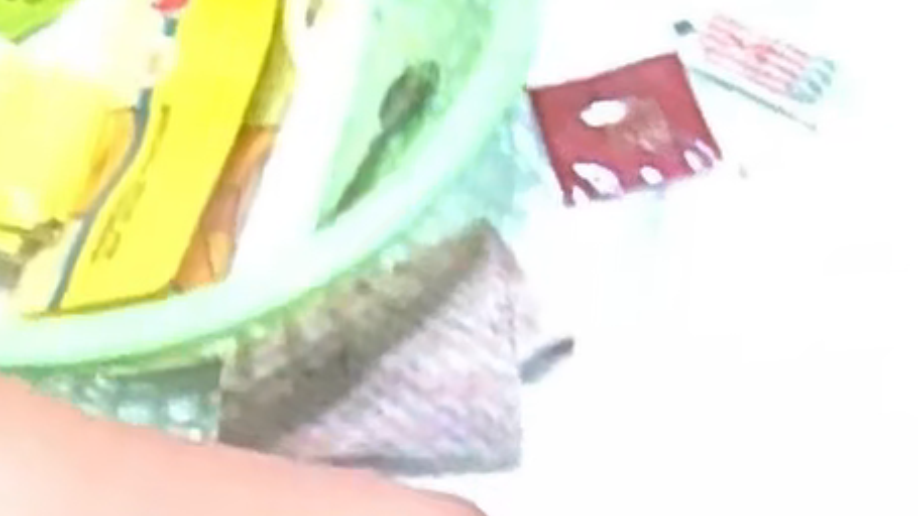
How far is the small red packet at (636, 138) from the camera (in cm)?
64.8
